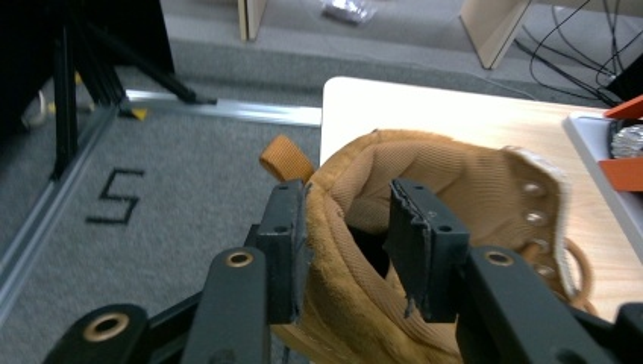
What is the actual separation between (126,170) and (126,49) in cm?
38.7

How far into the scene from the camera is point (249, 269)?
0.065 metres

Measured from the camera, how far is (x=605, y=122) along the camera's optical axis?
38.1 centimetres

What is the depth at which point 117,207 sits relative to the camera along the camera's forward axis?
3.080 feet

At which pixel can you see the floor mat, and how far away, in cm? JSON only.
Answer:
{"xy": [112, 197], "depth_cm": 95.5}

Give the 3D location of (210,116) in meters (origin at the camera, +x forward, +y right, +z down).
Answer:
(1.200, -0.401, -0.240)

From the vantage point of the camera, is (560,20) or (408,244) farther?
(560,20)

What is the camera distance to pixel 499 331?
5.3 cm

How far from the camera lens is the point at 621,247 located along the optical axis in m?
0.293

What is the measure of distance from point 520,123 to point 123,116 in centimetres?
121.8

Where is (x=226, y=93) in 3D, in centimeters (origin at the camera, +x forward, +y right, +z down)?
(129.6, -36.7, -34.9)

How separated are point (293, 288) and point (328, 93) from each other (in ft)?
1.070

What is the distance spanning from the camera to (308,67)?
1468mm

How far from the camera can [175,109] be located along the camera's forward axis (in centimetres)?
120.0

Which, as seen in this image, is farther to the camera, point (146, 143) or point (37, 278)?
point (146, 143)

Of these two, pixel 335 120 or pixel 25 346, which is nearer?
pixel 335 120

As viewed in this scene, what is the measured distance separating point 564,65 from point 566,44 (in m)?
0.224

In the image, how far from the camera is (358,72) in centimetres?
148.8
